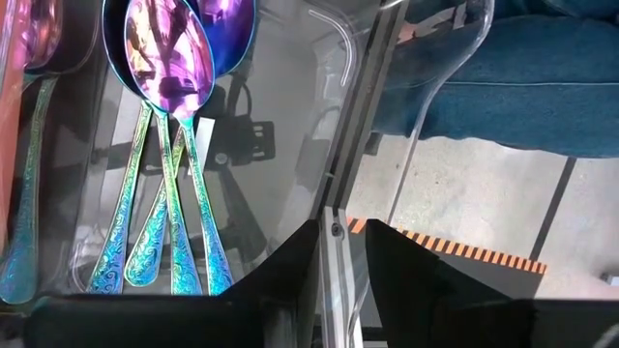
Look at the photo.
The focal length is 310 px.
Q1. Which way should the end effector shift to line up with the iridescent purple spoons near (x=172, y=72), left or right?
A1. Left.

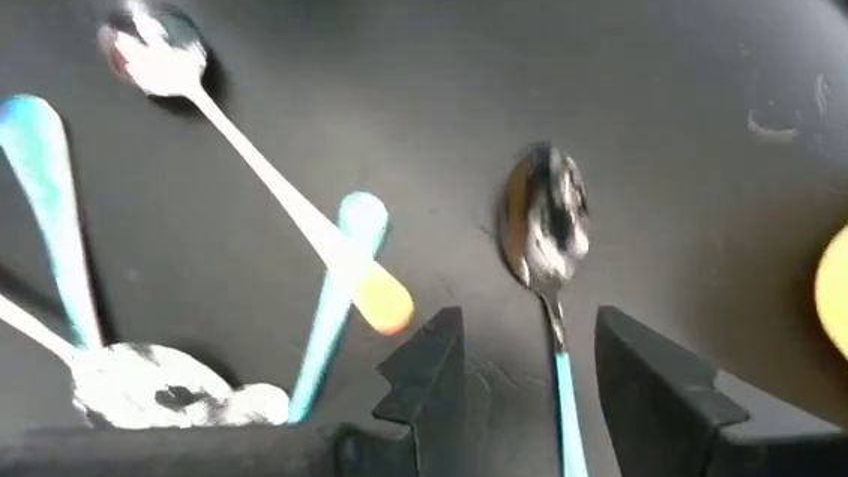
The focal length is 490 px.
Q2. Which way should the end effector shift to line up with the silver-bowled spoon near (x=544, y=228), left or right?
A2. Right.

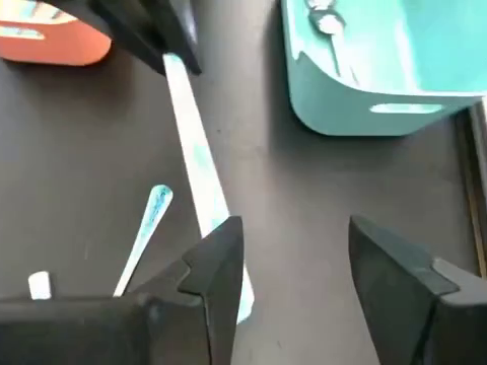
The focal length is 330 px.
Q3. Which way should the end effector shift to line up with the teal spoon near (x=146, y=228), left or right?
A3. Left.

